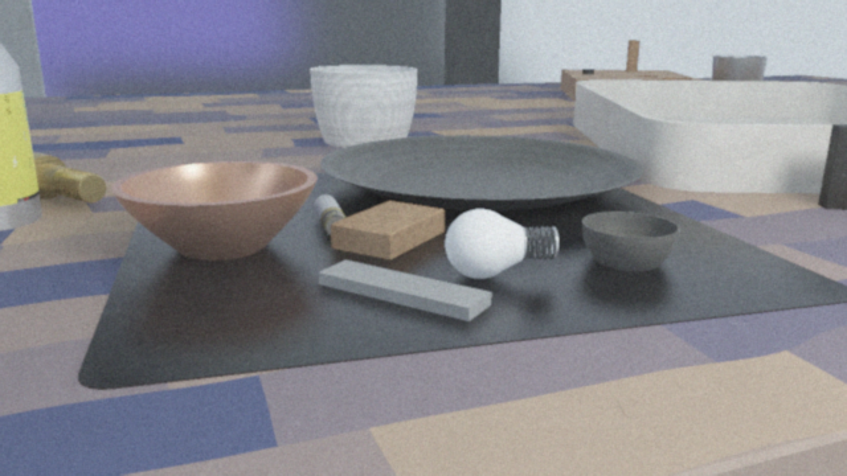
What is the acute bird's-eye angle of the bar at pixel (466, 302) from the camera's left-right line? 31°
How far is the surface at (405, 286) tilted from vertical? 88°
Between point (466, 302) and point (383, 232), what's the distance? 86 millimetres
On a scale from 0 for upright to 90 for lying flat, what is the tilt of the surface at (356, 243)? 0°
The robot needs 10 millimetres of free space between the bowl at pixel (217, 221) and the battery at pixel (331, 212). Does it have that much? Yes
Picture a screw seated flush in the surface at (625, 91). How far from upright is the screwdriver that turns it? 90°
